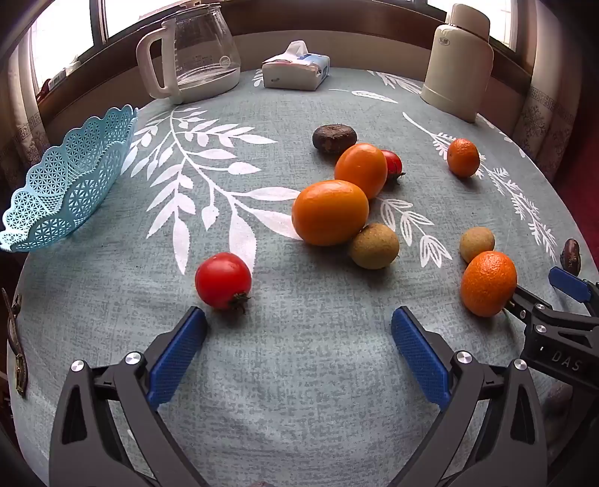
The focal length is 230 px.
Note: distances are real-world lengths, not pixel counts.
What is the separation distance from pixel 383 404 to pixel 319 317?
0.181 feet

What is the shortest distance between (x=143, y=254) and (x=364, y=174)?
0.159 meters

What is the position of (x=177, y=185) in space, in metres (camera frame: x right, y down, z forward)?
(-0.104, -0.053, 0.176)

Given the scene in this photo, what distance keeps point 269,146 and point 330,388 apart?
0.200 meters

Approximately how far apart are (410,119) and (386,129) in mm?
61

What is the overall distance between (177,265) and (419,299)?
0.147m

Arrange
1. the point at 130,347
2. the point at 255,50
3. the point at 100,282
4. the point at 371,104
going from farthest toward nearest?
1. the point at 255,50
2. the point at 371,104
3. the point at 100,282
4. the point at 130,347

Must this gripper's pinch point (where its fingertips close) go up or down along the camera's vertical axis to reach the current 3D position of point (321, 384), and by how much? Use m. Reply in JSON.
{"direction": "down", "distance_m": 0.028}

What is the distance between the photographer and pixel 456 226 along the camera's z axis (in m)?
0.148

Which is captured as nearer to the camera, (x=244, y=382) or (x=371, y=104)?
(x=244, y=382)

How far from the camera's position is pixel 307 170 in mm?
182

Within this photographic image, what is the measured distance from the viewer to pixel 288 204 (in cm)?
16.0

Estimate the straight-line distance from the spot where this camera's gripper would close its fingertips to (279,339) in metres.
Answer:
0.029

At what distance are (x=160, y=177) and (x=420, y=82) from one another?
23.42 inches

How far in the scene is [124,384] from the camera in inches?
1.91

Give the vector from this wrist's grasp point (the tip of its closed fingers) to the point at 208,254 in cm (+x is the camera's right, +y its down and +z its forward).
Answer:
(-5.5, -2.9, 0.4)

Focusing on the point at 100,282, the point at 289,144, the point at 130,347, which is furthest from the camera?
the point at 289,144

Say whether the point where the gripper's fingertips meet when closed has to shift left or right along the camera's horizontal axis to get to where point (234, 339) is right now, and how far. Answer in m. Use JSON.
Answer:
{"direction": "left", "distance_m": 0.030}

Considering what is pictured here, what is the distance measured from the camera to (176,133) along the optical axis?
0.234 metres

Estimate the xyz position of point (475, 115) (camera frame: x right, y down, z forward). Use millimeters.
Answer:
(345, -252, 291)

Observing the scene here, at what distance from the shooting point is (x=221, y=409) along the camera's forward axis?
0.268ft

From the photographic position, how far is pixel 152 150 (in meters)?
0.213

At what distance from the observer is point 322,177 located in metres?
0.177

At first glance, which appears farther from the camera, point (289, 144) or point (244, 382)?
point (289, 144)

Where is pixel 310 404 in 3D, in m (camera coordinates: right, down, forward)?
(0.006, 0.071, 0.085)

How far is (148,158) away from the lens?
0.204m

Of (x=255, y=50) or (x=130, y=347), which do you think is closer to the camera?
(x=130, y=347)
